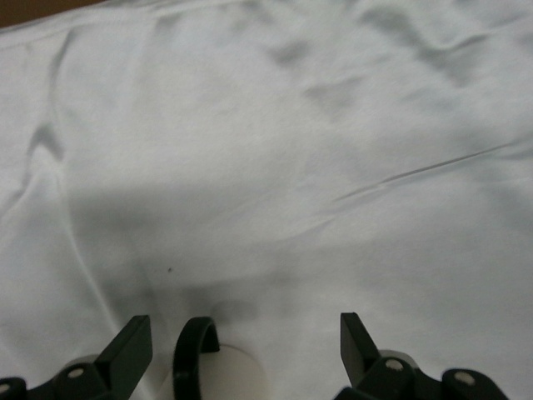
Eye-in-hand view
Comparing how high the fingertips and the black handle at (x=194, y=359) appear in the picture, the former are higher.
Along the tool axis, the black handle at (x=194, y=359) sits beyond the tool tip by 0.025m.
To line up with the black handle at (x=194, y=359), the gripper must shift left.
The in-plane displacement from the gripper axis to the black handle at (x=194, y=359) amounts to 0.033m to the left and 0.039m down.
